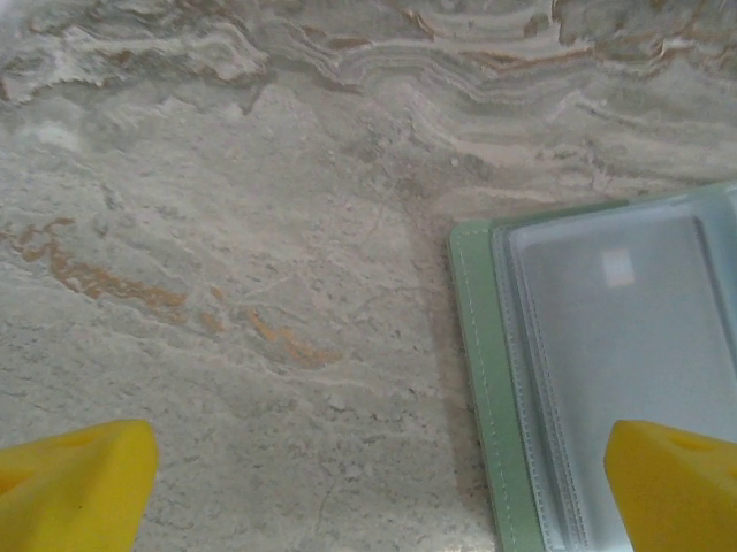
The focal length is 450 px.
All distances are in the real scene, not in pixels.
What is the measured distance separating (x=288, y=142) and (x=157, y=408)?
9.7cm

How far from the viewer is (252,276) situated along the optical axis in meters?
0.147

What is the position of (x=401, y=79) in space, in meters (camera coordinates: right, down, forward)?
(0.009, -0.067, 0.153)

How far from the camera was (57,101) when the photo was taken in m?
0.160

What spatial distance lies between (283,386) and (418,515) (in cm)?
5.6

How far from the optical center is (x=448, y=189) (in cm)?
14.7

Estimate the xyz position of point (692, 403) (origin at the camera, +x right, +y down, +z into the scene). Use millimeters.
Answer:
(89, 35, 125)

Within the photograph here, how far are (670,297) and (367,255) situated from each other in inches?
3.53

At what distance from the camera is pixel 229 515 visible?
0.138m

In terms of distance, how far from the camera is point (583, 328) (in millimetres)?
128

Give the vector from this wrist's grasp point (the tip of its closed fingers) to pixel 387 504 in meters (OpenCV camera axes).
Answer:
(0.003, 0.034, 0.043)

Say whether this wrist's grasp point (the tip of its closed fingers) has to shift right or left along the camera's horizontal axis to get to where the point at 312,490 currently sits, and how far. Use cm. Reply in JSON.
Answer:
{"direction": "left", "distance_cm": 2.0}

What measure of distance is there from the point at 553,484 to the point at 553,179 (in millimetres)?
92

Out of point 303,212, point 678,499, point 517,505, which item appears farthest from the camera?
point 303,212

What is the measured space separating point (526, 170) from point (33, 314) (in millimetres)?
171

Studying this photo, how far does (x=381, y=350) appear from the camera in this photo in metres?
0.142

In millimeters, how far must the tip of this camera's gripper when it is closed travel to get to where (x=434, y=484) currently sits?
54

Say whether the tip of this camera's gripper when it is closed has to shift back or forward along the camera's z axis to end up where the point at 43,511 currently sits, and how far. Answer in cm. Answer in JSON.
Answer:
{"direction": "back", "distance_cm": 2.9}

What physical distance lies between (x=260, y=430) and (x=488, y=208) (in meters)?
0.101

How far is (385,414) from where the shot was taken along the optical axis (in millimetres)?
139

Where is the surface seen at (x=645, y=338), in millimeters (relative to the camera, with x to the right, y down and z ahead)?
(77, 18, 127)

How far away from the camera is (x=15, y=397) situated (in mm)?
147

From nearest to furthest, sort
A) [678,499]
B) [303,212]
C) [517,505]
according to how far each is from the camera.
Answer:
[678,499] < [517,505] < [303,212]

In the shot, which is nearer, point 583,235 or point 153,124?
point 583,235

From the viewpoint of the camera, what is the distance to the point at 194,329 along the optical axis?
0.480ft
